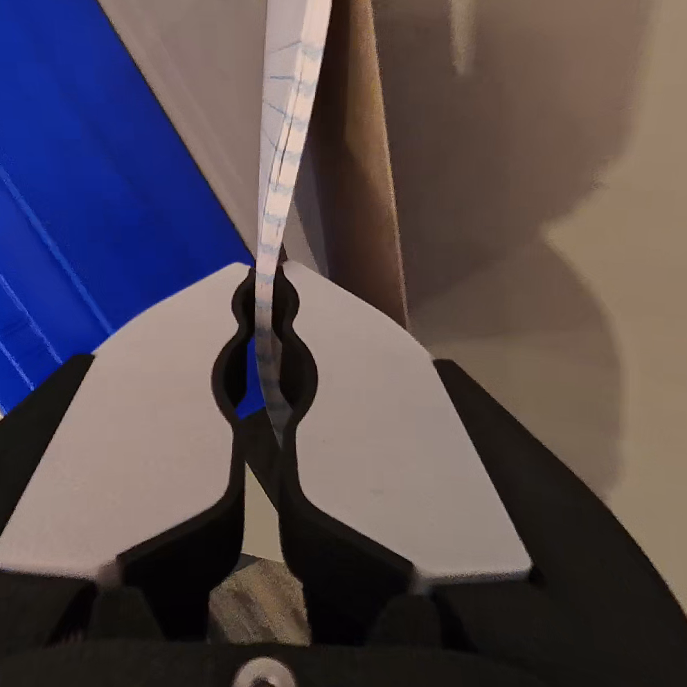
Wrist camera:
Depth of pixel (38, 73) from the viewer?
About 217 millimetres.
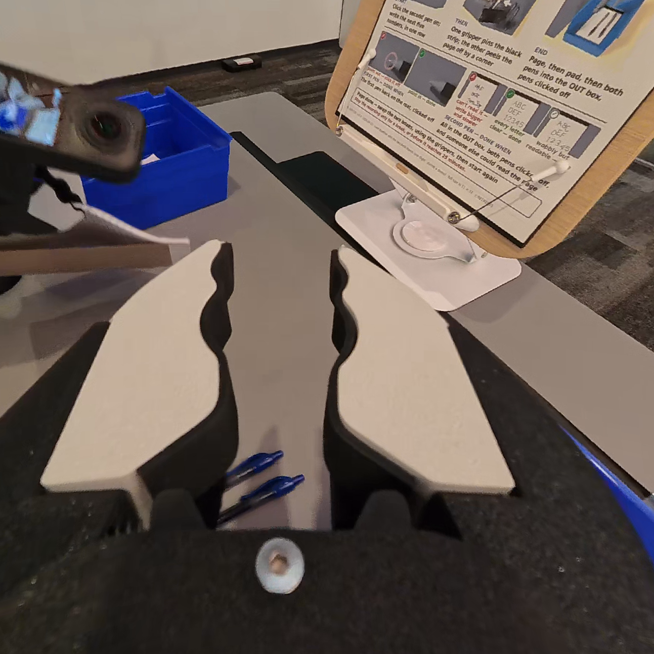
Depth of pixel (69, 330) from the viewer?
About 426 millimetres.
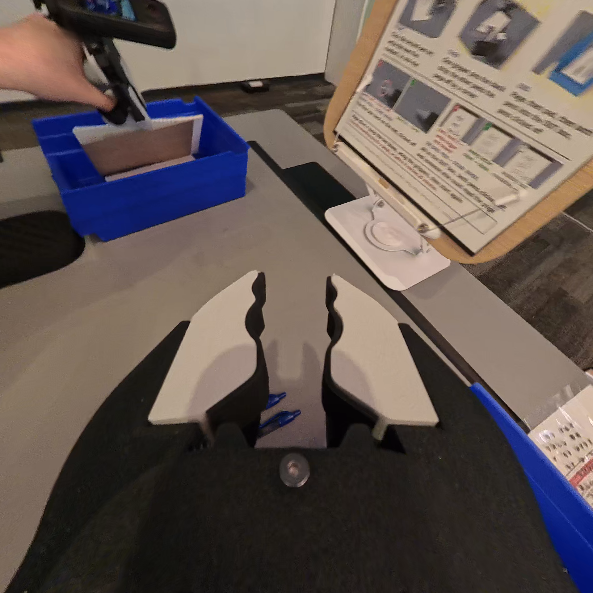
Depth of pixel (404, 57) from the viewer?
About 306 millimetres.
